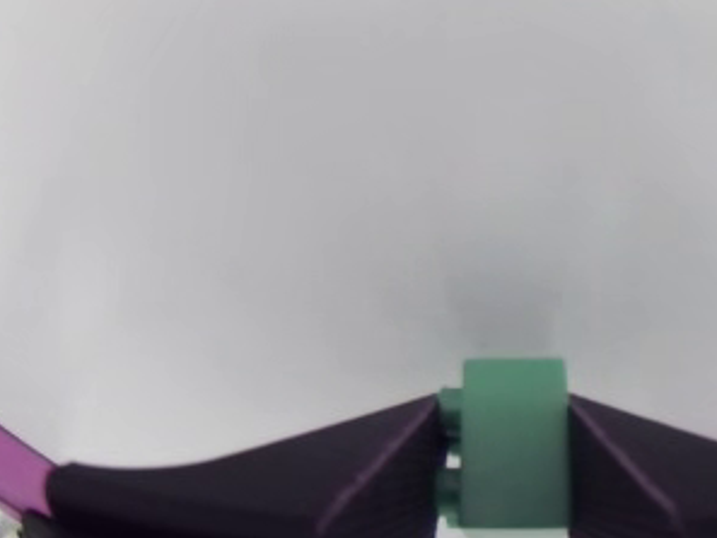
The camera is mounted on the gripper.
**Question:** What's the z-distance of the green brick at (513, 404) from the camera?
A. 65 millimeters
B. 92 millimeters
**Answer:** B

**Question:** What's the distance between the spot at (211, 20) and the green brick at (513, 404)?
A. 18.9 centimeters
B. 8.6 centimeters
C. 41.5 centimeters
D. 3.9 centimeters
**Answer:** B

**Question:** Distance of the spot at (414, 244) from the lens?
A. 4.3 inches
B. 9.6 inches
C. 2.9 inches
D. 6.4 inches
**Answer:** A

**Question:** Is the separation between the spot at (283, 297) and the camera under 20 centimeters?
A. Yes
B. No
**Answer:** A

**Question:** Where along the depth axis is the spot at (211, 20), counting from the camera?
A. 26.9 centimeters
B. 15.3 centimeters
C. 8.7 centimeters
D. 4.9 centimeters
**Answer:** C

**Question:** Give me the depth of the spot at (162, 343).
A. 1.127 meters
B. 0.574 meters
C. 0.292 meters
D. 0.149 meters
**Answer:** D

